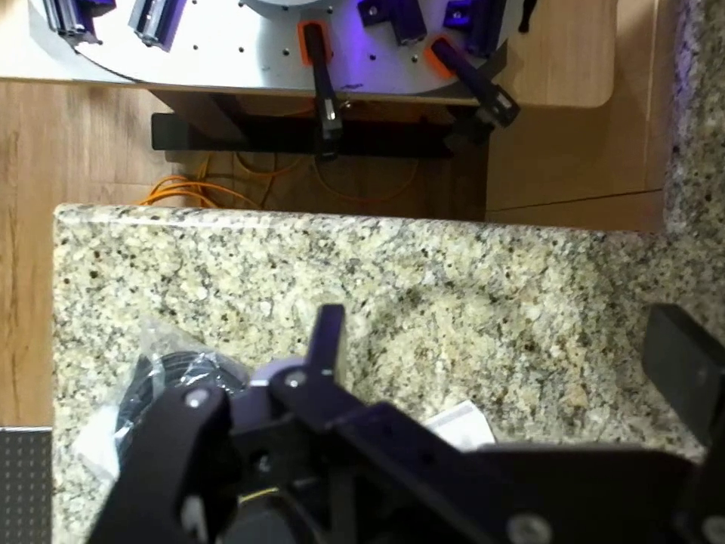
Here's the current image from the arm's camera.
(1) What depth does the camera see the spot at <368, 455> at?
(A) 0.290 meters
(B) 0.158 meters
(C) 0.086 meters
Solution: C
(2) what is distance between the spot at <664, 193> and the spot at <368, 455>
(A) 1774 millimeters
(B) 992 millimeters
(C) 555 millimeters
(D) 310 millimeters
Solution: C
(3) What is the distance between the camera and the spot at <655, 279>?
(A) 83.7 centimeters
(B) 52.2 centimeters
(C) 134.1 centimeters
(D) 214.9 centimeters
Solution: B
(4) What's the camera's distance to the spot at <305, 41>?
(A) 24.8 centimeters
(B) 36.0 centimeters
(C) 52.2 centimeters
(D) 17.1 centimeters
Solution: C
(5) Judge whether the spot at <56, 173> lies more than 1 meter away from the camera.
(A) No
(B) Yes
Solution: B
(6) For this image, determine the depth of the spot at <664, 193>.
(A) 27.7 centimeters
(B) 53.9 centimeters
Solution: B
